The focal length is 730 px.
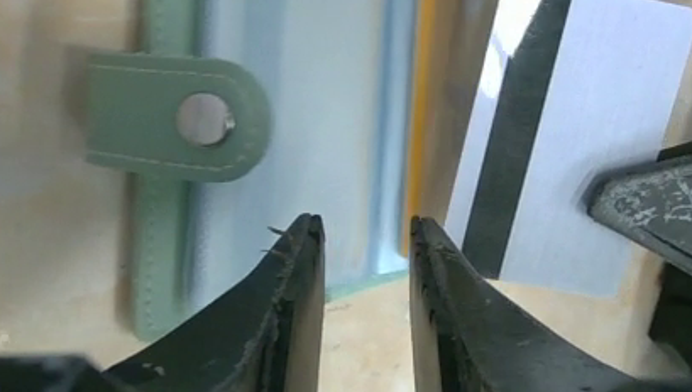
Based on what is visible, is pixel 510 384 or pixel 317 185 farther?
pixel 317 185

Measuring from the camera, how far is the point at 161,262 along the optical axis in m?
0.17

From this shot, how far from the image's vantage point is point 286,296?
106 mm

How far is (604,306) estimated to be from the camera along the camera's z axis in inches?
14.00

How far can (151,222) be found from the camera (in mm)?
165

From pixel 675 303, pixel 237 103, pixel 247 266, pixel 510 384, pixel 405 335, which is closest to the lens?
pixel 510 384

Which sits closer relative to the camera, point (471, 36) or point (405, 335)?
point (471, 36)

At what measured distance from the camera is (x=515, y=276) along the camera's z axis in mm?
207

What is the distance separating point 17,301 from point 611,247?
0.499ft

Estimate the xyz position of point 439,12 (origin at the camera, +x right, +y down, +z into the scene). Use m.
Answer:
(0.027, -0.053, 0.206)

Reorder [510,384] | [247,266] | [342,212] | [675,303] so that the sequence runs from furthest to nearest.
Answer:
[675,303]
[342,212]
[247,266]
[510,384]

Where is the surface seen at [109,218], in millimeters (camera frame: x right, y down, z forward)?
(-50, 5, 158)

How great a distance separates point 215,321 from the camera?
0.09 m

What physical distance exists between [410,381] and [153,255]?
0.374ft

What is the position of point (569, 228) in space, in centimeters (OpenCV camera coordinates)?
(6.2, 0.9, 20.4)

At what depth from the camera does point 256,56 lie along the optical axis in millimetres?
174

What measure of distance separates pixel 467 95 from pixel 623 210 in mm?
53

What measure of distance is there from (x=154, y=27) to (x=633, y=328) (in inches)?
12.54

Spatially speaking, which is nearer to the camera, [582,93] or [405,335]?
[582,93]

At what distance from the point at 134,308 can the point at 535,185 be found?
0.11m

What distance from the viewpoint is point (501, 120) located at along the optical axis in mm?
194

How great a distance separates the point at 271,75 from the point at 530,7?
6.8 centimetres

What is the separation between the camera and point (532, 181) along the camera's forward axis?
199mm
